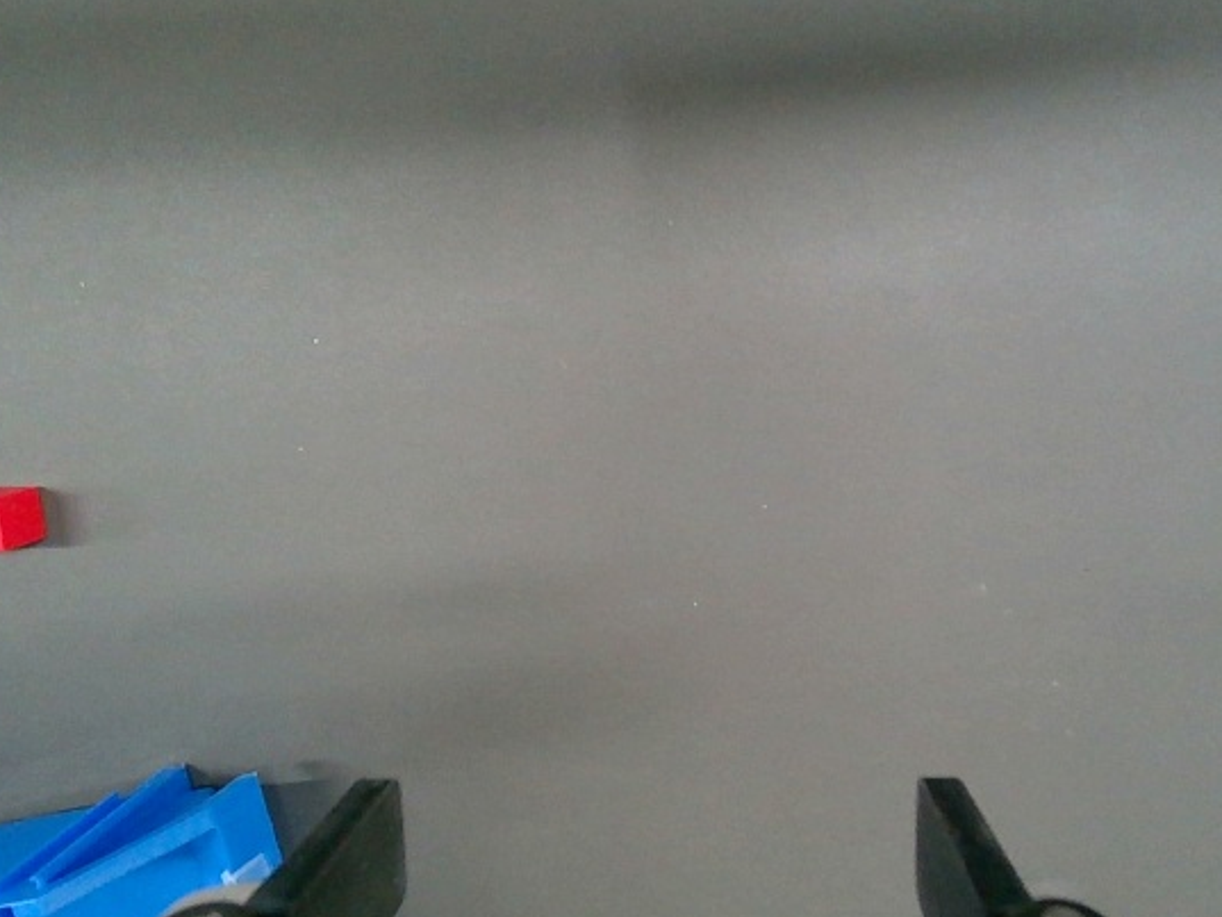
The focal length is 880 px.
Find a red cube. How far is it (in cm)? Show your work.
Pixel: (3, 517)
Edge pixels: (6, 488), (6, 549)
Span in pixels = 549 − 488 = 61 px
True span ≈ 3.9 cm
Depth = focal length × true span / span in pixels = 880 × 3.9 / 61 = 56.3 cm
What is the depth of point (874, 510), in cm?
57.6
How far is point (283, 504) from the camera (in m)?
0.574
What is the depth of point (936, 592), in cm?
58.8
